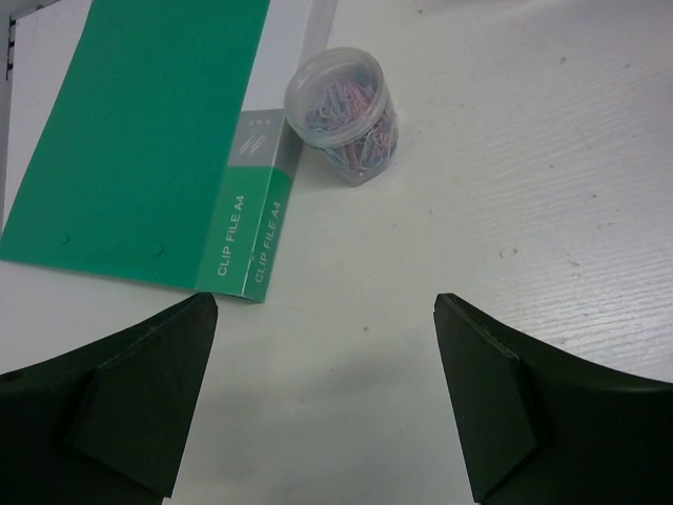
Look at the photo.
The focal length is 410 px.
distance camera point <323, 444>

roughly 22.5 centimeters

Which one is more in the foreground, point <486, 371> or point <445, 44>?

point <486, 371>

Which one is less deep in the scene, point <257, 136> or point <608, 339>?

point <608, 339>

